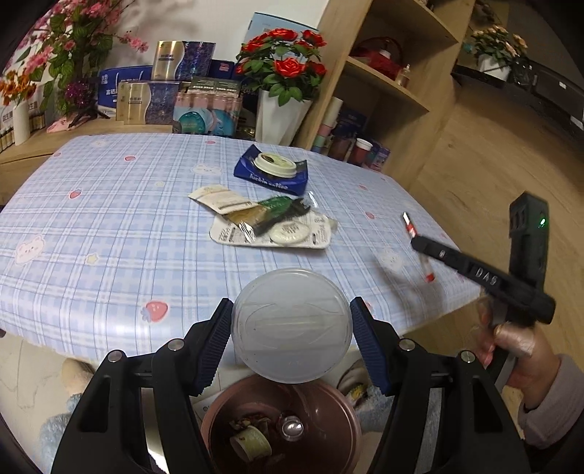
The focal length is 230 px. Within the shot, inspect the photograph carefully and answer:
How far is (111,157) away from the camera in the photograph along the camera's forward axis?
1.189 ft

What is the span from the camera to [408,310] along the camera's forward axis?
31.4cm

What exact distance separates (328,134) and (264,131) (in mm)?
227

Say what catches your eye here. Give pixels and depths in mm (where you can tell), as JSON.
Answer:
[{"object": "round translucent plastic lid", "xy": [292, 328], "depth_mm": 118}, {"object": "paper cup", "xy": [252, 441]}, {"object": "lighter", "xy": [409, 224], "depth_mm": 227}, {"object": "brown trash bin", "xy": [339, 405], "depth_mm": 315}, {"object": "wooden shelf", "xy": [387, 84], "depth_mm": 590}, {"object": "blue carton", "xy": [258, 174], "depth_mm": 418}]

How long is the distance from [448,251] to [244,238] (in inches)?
9.97

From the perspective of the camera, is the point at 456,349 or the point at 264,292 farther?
the point at 456,349

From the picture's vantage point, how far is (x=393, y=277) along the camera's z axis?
35.8 centimetres

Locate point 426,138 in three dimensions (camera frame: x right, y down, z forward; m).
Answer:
(0.561, -0.430, 0.728)

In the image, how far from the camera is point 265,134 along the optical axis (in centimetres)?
66.8

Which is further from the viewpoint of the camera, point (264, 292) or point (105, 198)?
point (105, 198)

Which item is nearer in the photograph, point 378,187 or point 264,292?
point 264,292

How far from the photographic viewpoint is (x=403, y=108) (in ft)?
2.49

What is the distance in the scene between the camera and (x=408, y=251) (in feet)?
1.45

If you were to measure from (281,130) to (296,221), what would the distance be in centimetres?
48.1

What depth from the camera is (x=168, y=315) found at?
196 millimetres

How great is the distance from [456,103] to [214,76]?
0.98 meters

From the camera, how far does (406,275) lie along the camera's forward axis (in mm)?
375

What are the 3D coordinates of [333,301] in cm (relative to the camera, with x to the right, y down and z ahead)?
(2.5, 3.4, 12.6)
